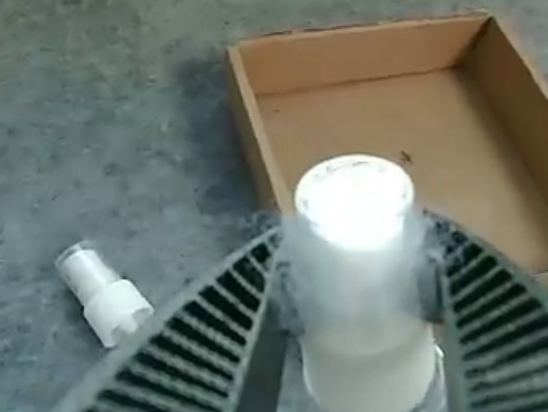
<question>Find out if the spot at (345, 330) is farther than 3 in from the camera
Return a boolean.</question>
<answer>true</answer>
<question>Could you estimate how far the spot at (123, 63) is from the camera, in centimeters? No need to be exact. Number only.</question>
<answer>36</answer>
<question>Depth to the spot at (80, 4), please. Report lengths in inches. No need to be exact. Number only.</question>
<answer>15</answer>
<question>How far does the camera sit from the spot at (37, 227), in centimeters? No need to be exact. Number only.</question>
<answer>31</answer>
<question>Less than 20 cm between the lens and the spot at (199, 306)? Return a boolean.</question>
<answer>true</answer>
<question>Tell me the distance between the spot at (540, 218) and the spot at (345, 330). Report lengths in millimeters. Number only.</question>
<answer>236</answer>
